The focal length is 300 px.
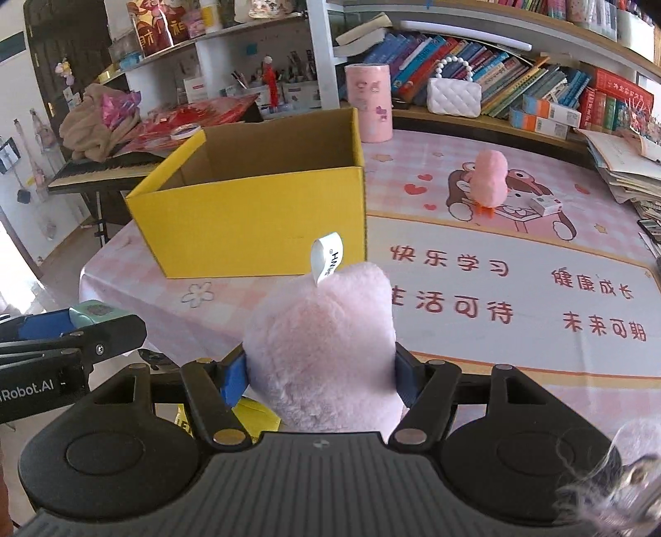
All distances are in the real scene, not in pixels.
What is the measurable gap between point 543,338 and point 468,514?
0.27 m

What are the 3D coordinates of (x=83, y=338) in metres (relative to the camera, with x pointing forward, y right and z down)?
(0.104, -0.103, 0.028)

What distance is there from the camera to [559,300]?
0.836 feet

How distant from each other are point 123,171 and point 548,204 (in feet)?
3.14

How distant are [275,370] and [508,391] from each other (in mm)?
80

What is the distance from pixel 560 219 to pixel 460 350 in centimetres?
30.4

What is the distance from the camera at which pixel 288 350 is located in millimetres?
108

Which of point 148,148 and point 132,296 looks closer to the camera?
point 132,296

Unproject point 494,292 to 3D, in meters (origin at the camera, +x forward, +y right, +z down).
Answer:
(0.278, 0.180, 0.019)

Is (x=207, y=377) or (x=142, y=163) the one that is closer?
(x=207, y=377)

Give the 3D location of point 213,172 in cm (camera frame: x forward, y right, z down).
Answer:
(46.3, -17.0, -16.5)

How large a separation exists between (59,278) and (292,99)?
209.1cm

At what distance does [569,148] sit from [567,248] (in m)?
0.40

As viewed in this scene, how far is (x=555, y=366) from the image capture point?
0.21m

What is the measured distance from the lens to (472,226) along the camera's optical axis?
356 millimetres

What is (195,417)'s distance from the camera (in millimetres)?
62

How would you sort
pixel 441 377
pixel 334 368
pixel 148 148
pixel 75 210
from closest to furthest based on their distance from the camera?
pixel 441 377, pixel 334 368, pixel 148 148, pixel 75 210

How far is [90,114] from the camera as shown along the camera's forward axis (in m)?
0.83

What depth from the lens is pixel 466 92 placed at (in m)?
0.54

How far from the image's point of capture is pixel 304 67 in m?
0.79

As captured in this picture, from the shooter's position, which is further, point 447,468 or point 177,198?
point 177,198

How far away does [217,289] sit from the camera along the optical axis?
0.33 metres

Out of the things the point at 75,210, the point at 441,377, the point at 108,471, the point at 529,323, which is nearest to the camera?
the point at 108,471
